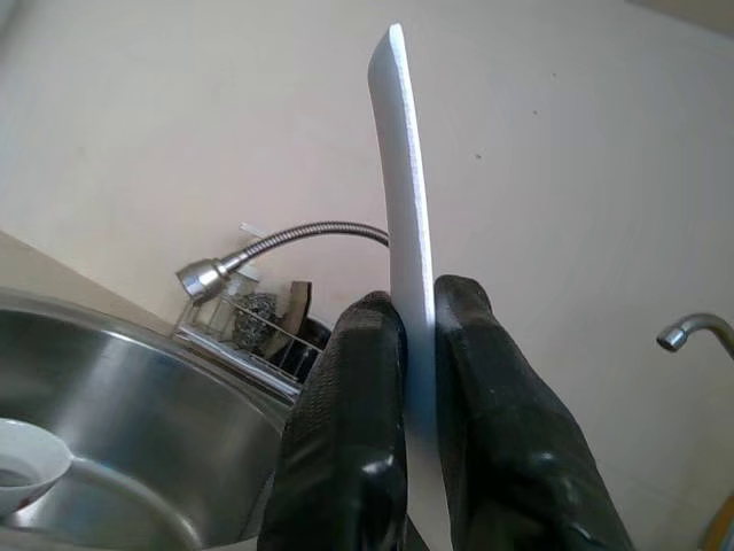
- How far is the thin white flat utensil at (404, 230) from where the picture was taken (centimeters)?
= 8.2
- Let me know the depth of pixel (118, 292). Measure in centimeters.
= 70.3
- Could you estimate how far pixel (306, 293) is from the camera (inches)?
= 23.6
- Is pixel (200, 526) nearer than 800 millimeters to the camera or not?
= Yes.
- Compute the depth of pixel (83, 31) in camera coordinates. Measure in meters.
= 0.846
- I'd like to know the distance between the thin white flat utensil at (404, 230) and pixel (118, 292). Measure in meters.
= 0.730
